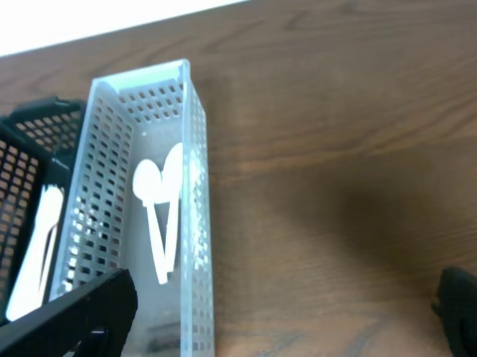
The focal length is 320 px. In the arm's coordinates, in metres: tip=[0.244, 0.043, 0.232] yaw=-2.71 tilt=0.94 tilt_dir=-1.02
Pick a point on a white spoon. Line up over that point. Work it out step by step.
White spoon: at (171, 178)
Where the gripper would land: (321, 335)
Offset right in the image ≈ -0.180 m
Offset up in the image ≈ 0.178 m
Image right, in the arm's axes = (cos(yaw), sin(yaw)) = (cos(-2.71), sin(-2.71)) = (-0.908, -0.418)
Image up, in the arm's axes = (-sin(yaw), cos(yaw)) = (0.418, -0.908)
Move = offset right × image right + offset up × image up = -0.180 × (-0.908, -0.418) + 0.178 × (0.418, -0.908) = (0.238, -0.086) m
Target = tip + move = (0.244, 0.043) + (0.238, -0.086) = (0.482, -0.043) m
Length of the move = √(0.238² + (-0.086)²) = 0.253 m
Already lined up (within 0.02 m)? 0.253 ≥ 0.02, so no
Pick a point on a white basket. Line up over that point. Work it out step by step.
White basket: at (145, 115)
Where the gripper would land: (321, 335)
Offset right in the image ≈ -0.223 m
Offset up in the image ≈ 0.266 m
Image right, in the arm's axes = (cos(yaw), sin(yaw)) = (cos(-2.71), sin(-2.71)) = (-0.908, -0.418)
Image up, in the arm's axes = (-sin(yaw), cos(yaw)) = (0.418, -0.908)
Move = offset right × image right + offset up × image up = -0.223 × (-0.908, -0.418) + 0.266 × (0.418, -0.908) = (0.314, -0.148) m
Target = tip + move = (0.244, 0.043) + (0.314, -0.148) = (0.558, -0.105) m
Length of the move = √(0.314² + (-0.148)²) = 0.347 m
Already lined up (within 0.02 m)? 0.347 ≥ 0.02, so no
